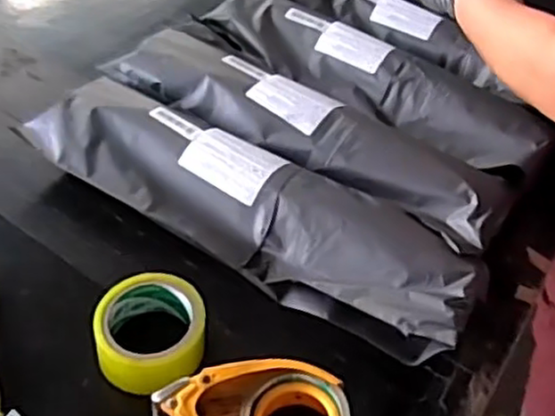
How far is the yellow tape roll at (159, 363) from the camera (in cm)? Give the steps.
Opposite edges: (147, 272), (147, 396)
Real size ~ 11.3 cm
Apparent size = 396 - 272 = 124 px
Focal length ~ 690 px
Depth = focal length * real size / apparent size = 690 * 11.3 / 124 = 62.9 cm
